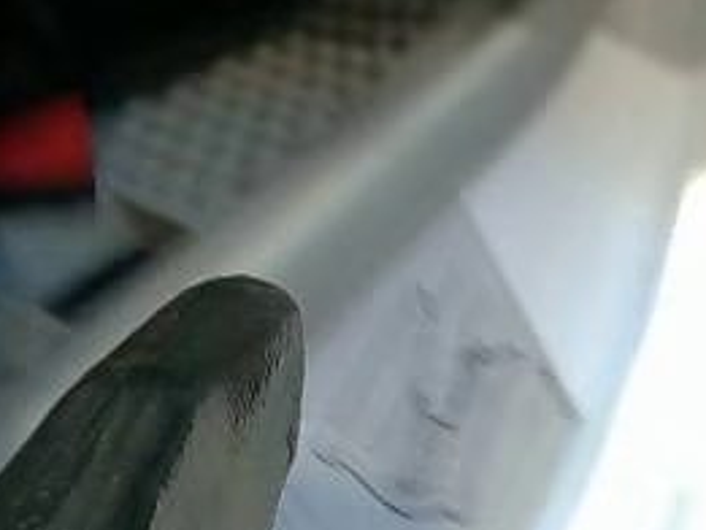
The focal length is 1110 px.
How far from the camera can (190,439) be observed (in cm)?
7.3

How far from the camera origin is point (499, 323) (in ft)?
0.607

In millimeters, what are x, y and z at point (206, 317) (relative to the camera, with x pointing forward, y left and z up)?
(93, 11, -4)

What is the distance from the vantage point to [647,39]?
216 millimetres

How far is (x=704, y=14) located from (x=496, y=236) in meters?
0.076

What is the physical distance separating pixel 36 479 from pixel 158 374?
0.012m

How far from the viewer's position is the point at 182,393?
0.076 metres

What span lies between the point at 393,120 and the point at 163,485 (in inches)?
4.40

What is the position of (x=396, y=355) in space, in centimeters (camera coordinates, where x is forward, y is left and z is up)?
(17.3, -0.7, -1.4)

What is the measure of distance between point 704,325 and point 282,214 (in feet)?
0.298

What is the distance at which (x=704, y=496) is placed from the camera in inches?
7.44

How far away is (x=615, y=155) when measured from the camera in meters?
0.207

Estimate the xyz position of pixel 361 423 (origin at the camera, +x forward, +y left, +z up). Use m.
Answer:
(0.168, -0.002, -0.024)

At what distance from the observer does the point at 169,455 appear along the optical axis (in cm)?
7.1

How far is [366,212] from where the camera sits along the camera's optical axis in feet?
0.541

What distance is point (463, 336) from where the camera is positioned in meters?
0.181
